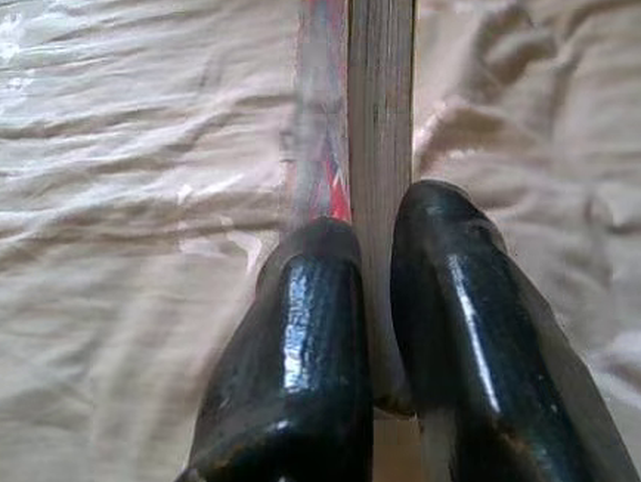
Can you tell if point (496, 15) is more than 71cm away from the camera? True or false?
false

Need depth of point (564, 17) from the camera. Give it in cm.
Maybe 42.7cm.

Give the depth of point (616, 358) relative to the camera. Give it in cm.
Looks like 27.1cm.

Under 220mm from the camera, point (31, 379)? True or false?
false

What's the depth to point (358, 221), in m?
Estimated at 0.094m.

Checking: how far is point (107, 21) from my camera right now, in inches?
It's roughly 23.5in from the lens.

